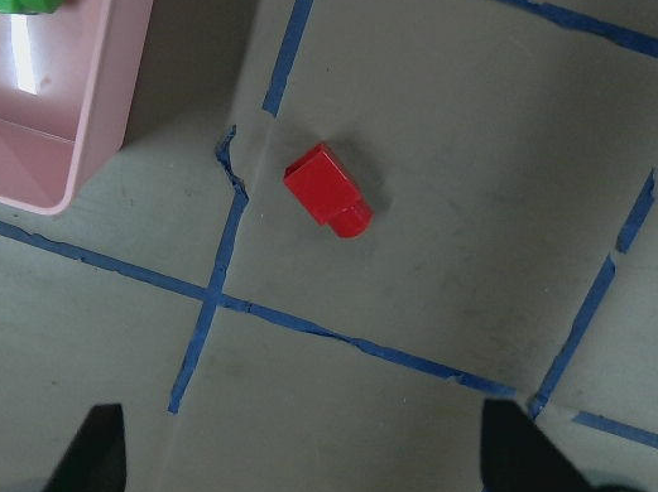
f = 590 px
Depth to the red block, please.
Roughly 13.7 inches.
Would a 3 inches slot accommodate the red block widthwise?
Yes
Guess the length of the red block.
2.3 inches end to end.
